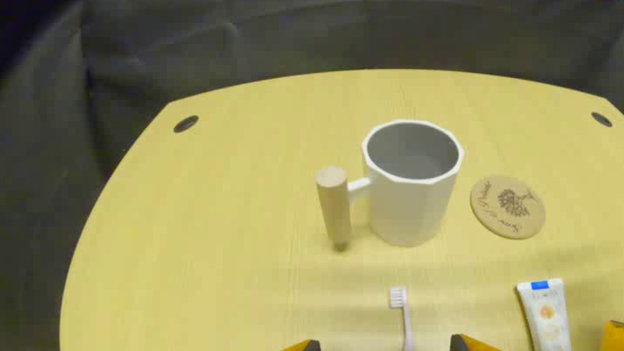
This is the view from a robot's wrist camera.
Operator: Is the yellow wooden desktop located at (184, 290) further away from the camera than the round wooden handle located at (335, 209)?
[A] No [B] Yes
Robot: [B]
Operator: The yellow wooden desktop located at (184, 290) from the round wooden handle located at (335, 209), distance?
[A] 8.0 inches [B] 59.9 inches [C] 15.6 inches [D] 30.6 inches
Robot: [A]
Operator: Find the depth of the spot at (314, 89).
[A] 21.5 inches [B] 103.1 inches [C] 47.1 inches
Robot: [A]
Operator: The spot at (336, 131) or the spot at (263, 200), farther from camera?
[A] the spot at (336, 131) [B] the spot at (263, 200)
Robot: [A]
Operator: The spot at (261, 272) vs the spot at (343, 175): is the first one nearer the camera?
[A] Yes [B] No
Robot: [B]
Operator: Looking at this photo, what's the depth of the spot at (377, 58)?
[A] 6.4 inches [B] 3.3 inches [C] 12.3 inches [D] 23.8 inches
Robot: [D]
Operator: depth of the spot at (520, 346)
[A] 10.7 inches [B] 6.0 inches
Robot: [B]
